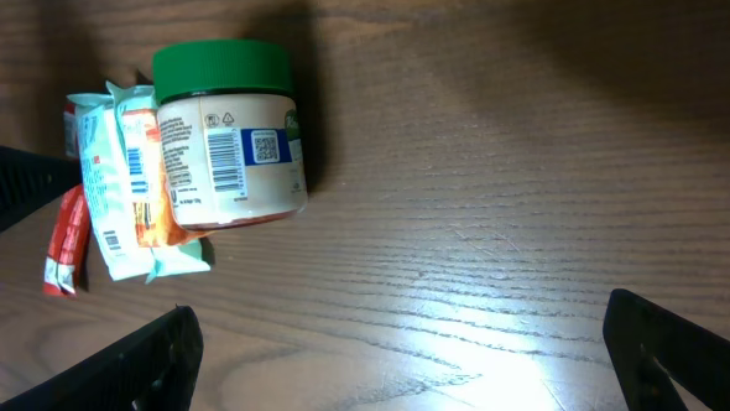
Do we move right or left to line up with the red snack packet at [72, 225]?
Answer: I'd say left.
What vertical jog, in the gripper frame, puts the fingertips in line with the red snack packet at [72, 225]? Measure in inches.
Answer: Shift 3.1 inches down.
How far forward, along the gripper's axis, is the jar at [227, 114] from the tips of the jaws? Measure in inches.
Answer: 4.1 inches.
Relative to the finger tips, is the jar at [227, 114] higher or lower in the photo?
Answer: The jar at [227, 114] is higher in the photo.
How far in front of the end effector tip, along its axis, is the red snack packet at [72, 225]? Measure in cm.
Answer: About 18.5 centimeters along the axis.
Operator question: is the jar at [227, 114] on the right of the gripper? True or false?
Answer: false
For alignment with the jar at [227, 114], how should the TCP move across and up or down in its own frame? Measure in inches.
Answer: You'd move 2.9 inches left and 1.0 inches up.
